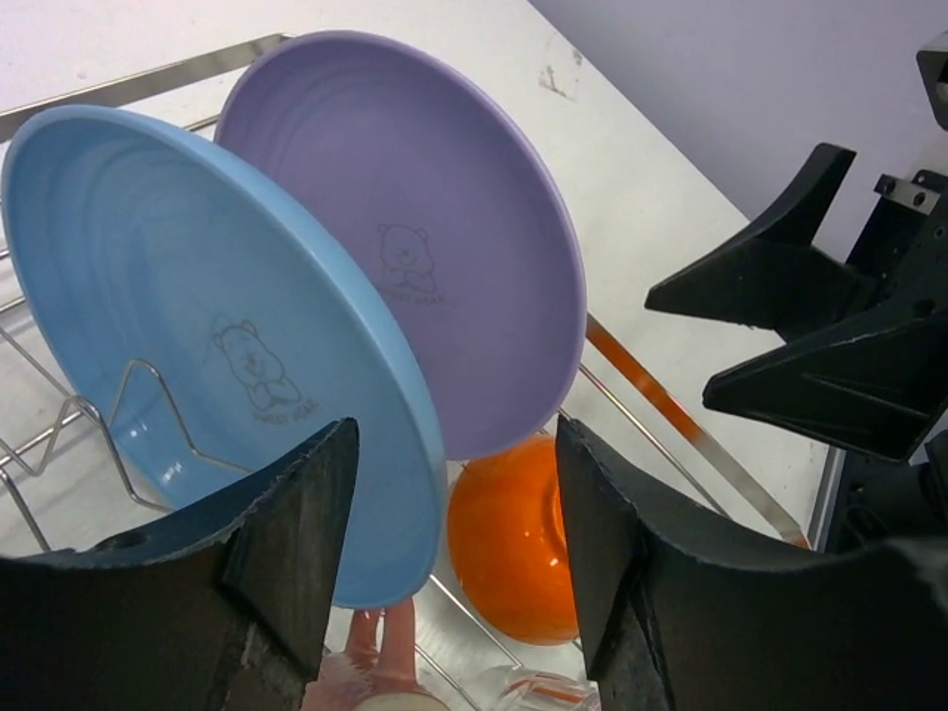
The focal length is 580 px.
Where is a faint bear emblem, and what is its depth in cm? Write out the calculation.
Pixel: (409, 265)
Edges: (403, 226), (411, 287)
Size in pixels = √((411 − 403)² + (287 − 226)²) = 62 px
Real size ≈ 3.0 cm
Distance from the camera = focal length × real size ÷ size in pixels = 580 × 3.0 ÷ 62 = 28.1 cm
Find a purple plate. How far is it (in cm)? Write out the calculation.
Pixel: (396, 151)
Edges: (297, 38), (562, 400)
Size in pixels = √((562 − 297)² + (400 − 38)²) = 449 px
Real size ≈ 17.5 cm
Distance from the camera = focal length × real size ÷ size in pixels = 580 × 17.5 ÷ 449 = 22.6 cm
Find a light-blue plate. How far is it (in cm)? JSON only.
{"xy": [159, 251], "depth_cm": 20.2}
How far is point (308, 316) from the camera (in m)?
0.18
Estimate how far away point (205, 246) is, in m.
0.19
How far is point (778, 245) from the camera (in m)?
0.29
